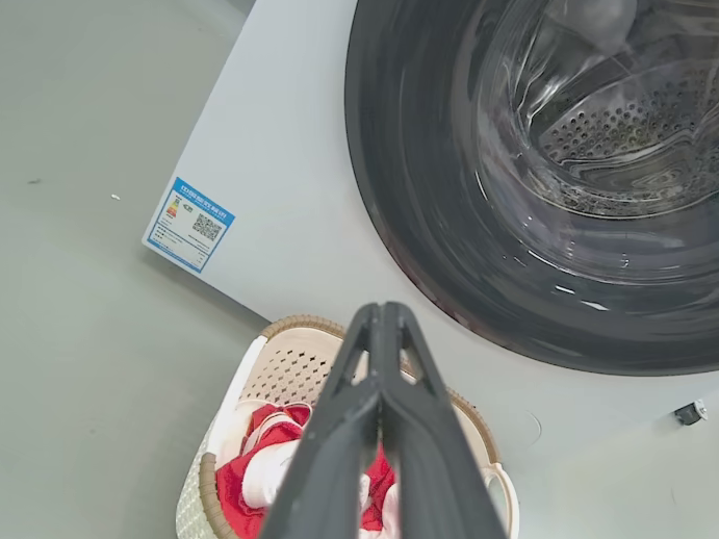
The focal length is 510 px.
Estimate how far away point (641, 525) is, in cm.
94.4
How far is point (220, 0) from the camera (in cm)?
110.9
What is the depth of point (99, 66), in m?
0.767
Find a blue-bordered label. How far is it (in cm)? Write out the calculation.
Location: (193, 221)
Edge pixels: (160, 208), (217, 244)
Size in the image = √((217 − 160)² + (244 − 208)²) = 67 px
Physical size ≈ 7.4 cm
Distance from the camera = focal length × physical size ÷ size in the image = 510 × 7.4 ÷ 67 = 56.3 cm
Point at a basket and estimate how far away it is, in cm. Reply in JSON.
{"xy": [294, 349], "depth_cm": 51.9}
